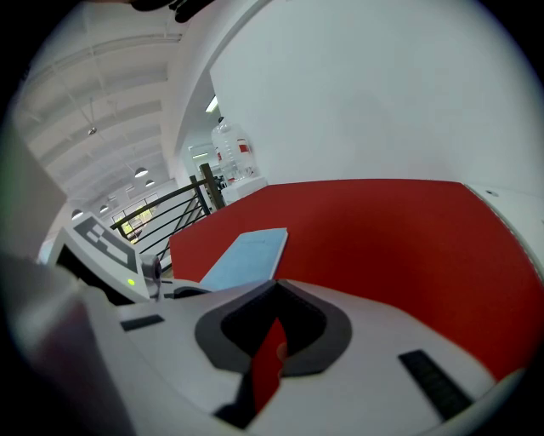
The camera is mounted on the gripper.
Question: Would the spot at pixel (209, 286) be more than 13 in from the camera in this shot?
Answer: no

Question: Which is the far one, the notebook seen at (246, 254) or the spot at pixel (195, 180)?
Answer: the spot at pixel (195, 180)

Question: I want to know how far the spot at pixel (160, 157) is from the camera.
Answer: 172.3 in

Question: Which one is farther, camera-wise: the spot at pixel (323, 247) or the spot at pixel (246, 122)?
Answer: the spot at pixel (246, 122)

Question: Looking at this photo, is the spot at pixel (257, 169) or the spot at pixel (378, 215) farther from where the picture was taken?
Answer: the spot at pixel (257, 169)

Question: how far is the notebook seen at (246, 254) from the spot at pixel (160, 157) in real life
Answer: 280.1 in

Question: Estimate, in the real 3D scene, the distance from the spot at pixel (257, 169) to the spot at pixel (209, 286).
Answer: 38.8 in

